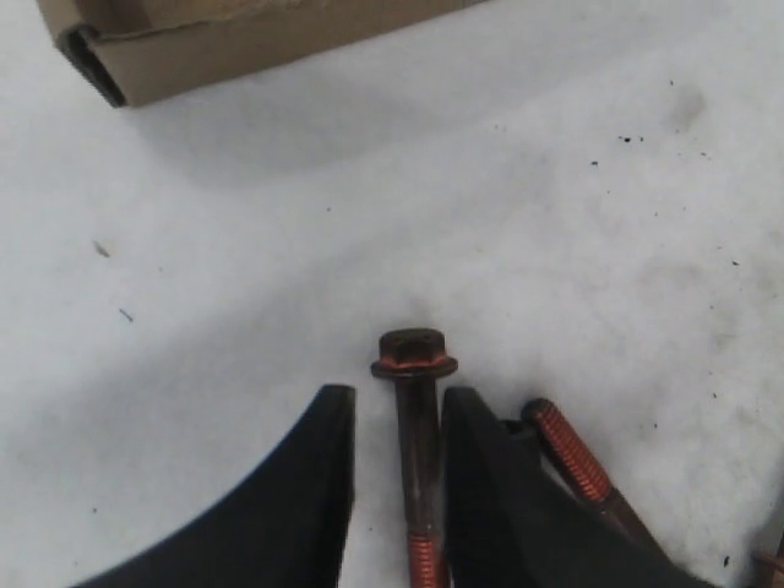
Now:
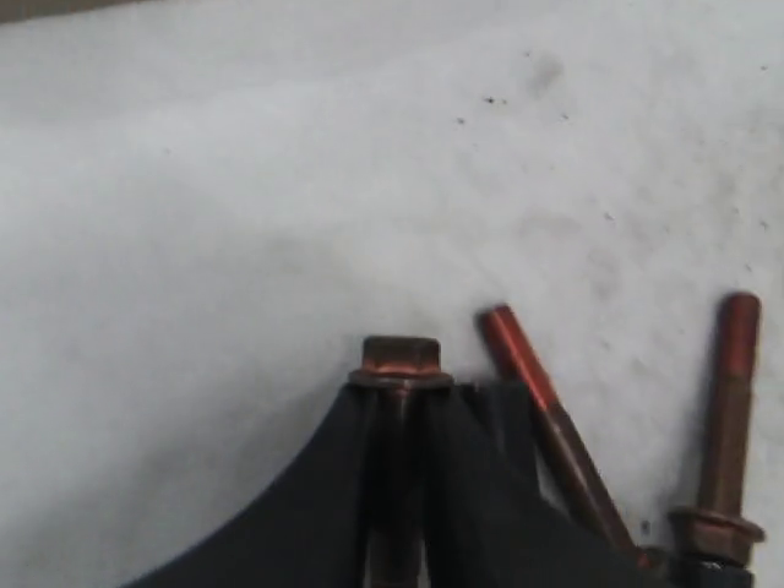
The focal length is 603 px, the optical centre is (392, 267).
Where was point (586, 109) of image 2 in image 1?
[727, 144]
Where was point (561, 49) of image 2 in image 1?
[709, 75]
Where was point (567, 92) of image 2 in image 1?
[710, 125]
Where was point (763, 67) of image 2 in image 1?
out of view
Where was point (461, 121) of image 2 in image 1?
[594, 164]
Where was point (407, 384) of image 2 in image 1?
moved
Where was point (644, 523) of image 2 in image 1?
[726, 561]
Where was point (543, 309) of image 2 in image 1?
[656, 360]
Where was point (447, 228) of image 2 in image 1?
[570, 280]
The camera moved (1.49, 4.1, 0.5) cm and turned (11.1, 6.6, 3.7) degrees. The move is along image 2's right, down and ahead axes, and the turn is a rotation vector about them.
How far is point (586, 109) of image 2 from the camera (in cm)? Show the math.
Same point in image 1: (727, 144)
Lens distortion: small
Without the rotation = (727, 144) rotated by (-11.1, -6.6, -3.7) degrees = (631, 248)
Shift in y = 248 − 109 = 139 px
Pixels from centre = 248 − 267 = -19 px
Depth = (focal length × move down − pixels from centre × move ahead) / shift = (603 × 4.1 − (-19) × 0.5) / 139 = (2472.3 − (-9.5)) / 139 = 2481.8 / 139 = 17.9 cm
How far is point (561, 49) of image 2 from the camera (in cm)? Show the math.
Same point in image 1: (709, 75)
Lens distortion: small
Without the rotation = (709, 75) rotated by (-11.1, -6.6, -3.7) degrees = (606, 188)
Shift in y = 188 − 49 = 139 px
Pixels from centre = 188 − 267 = -79 px
Depth = (focal length × move down − pixels from centre × move ahead) / shift = (603 × 4.1 − (-79) × 0.5) / 139 = (2472.3 − (-39.5)) / 139 = 2511.8 / 139 = 18.1 cm
